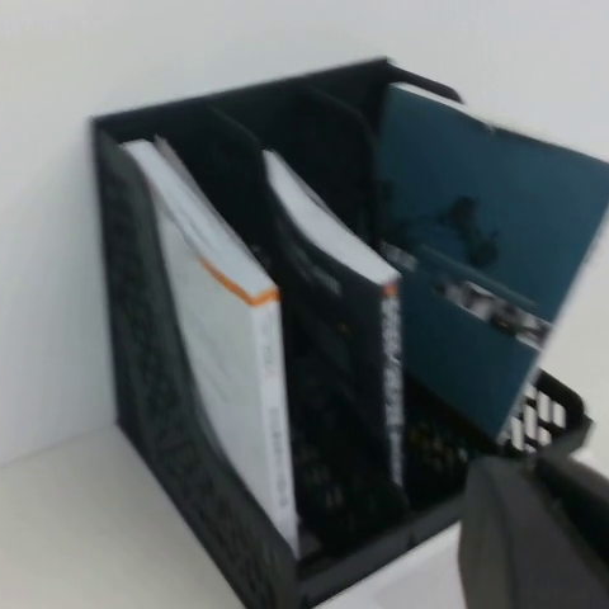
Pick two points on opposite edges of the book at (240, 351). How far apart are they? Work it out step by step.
Real size ≈ 23.0 cm
Edges: (187, 171), (297, 540)
Size in pixels = sqrt((297 - 187)^2 + (540 - 171)^2) = 385 px
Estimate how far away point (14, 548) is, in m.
0.55
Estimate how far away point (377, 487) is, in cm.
50.6
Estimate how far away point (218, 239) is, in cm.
40.5
